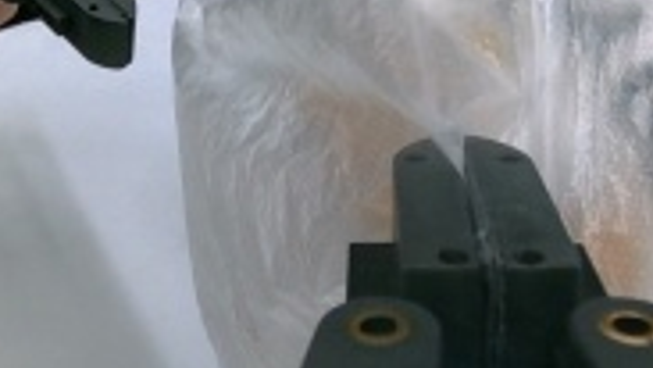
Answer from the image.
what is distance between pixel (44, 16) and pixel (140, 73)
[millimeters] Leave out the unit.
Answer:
233
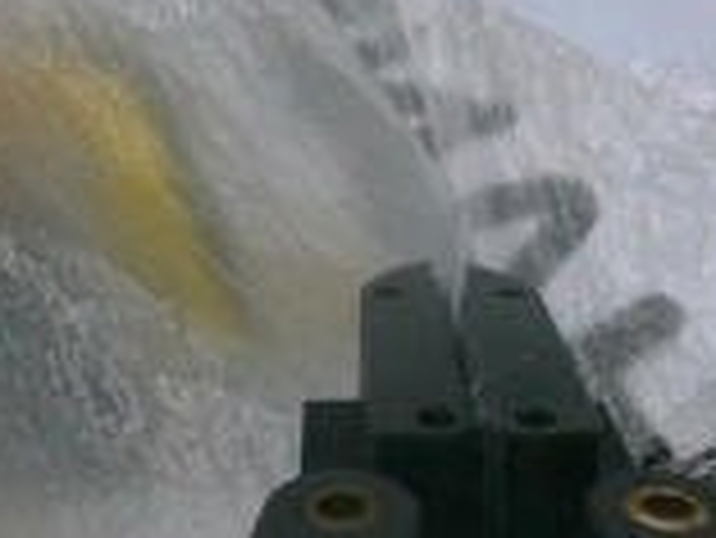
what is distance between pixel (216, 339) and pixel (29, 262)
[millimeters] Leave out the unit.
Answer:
31
